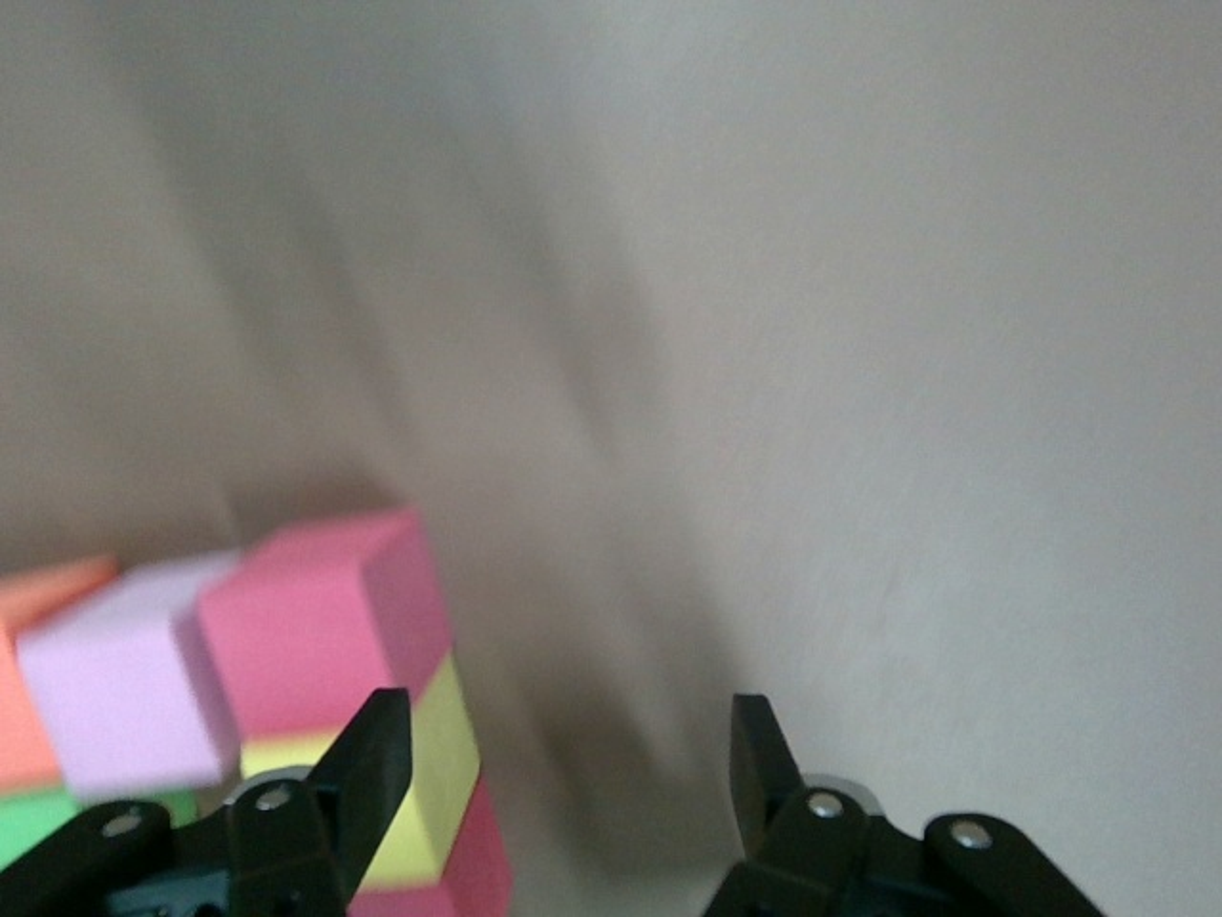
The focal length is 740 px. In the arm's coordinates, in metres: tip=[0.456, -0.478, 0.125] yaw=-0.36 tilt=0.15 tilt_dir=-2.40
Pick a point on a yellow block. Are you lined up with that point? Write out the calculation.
Yellow block: at (413, 851)
Where the gripper would land: (614, 548)
Error right in the image: about -0.071 m
Error up in the image: about -0.096 m
Image right, in the arm's axes = (cos(yaw), sin(yaw)) = (cos(-0.36), sin(-0.36)) = (0.936, -0.352)
Image up, in the arm's axes = (-sin(yaw), cos(yaw)) = (0.352, 0.936)
Move = error right * image right + error up * image up = -0.071 * (0.936, -0.352) + (-0.096) * (0.352, 0.936) = (-0.100, -0.065) m
Target = tip + move = (0.456, -0.478) + (-0.100, -0.065) = (0.356, -0.543) m
Length of the move = sqrt((-0.100)^2 + (-0.065)^2) = 0.119 m
Lined up (within 0.02 m)? 0.119 >= 0.02, so no
